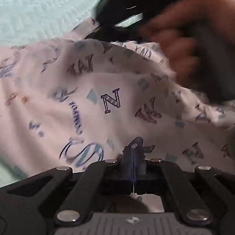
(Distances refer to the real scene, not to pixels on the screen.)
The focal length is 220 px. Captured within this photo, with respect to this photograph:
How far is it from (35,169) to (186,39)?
0.504ft

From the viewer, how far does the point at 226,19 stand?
0.148 m

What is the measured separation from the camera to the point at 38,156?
12.4 cm

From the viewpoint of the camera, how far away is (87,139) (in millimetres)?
152

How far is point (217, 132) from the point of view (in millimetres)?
208

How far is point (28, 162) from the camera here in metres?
0.121

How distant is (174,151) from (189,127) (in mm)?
33

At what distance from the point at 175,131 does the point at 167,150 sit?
2.1 cm

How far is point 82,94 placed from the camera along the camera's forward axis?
0.175m

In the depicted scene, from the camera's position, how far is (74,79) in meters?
0.180

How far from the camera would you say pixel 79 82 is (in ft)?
0.592

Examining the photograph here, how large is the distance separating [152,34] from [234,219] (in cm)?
18.8

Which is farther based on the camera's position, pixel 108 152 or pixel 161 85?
pixel 161 85

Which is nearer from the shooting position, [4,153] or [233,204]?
[233,204]

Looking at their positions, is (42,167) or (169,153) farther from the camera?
(169,153)

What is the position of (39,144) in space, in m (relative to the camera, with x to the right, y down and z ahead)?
(-0.047, 0.016, 0.126)

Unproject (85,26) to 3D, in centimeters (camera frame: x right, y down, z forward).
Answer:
(-4.2, -11.4, 26.1)
